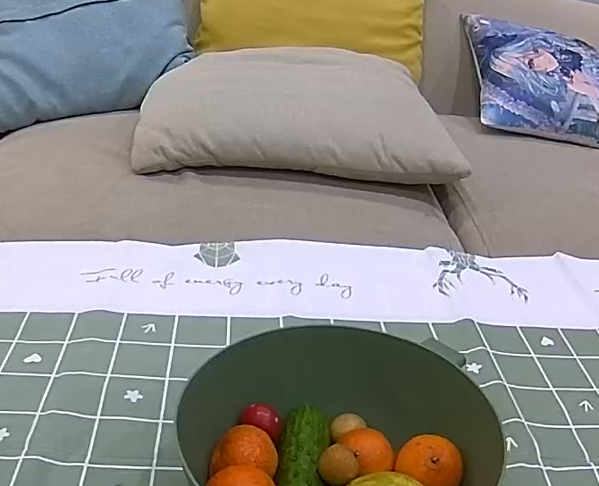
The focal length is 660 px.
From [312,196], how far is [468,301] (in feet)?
0.90

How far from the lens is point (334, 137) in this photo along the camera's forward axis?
88.7cm

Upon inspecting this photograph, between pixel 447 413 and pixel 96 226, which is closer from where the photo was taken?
pixel 447 413

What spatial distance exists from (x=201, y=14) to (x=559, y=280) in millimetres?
855

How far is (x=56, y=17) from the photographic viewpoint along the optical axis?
1156mm

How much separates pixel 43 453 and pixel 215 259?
32.3 centimetres

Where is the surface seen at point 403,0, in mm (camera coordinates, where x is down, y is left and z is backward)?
(-476, -218, -1251)

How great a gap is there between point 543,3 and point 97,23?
0.96 meters

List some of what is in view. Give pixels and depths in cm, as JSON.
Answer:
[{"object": "cucumber", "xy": [302, 474], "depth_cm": 39.2}, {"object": "small red fruit", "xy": [262, 417], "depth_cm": 43.6}, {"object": "beige sofa", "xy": [257, 182], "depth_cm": 88.2}, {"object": "green bowl", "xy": [473, 406], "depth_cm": 41.2}, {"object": "checked tablecloth", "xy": [9, 406], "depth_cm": 47.4}]

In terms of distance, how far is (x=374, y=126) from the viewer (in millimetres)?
903

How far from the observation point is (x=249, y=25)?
4.029 feet

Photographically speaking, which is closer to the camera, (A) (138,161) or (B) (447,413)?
(B) (447,413)

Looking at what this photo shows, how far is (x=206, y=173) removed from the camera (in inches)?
35.28

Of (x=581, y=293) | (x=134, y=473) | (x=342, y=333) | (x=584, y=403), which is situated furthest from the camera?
(x=581, y=293)

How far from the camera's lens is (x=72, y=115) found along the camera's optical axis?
3.775 feet

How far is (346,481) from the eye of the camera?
15.19 inches

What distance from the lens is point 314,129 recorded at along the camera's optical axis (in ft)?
2.93

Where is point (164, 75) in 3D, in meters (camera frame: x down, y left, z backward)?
(-0.279, 0.211, -1.068)
